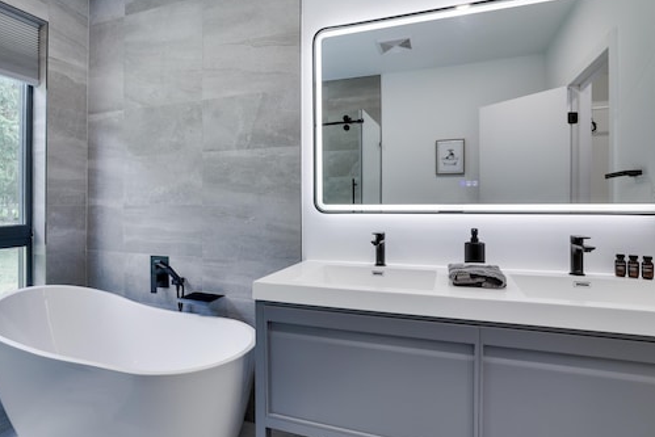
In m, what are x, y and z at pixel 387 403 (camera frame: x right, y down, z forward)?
(0.19, 0.59, 1.25)

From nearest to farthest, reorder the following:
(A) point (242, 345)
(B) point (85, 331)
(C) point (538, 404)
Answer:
1. (C) point (538, 404)
2. (A) point (242, 345)
3. (B) point (85, 331)

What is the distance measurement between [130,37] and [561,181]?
8.15 feet

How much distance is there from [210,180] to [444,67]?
1328 millimetres

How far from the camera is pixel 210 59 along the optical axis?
2.06 meters

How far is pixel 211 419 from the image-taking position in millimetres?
1440

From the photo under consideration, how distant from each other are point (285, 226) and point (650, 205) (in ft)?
4.90

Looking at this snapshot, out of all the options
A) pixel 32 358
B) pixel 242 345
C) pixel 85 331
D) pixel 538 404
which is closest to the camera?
pixel 538 404

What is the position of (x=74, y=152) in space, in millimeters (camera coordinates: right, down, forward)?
(-1631, -423, 2324)

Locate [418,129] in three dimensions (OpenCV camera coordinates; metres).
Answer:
(0.41, -0.41, 1.72)

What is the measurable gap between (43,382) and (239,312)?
0.89 meters

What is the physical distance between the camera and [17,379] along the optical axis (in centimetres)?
146

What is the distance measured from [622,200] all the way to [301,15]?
1.62 meters

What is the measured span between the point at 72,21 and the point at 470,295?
9.11 feet

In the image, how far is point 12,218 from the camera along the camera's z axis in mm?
2115

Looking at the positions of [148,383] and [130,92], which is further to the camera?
[130,92]

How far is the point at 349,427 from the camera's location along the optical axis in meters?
1.30

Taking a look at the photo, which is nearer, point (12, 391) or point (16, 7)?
point (12, 391)

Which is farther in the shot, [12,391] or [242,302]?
[242,302]

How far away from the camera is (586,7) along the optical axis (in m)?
1.51

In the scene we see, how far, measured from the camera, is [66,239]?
229 centimetres

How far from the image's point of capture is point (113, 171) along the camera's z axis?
233 cm

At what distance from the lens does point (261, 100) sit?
196 cm
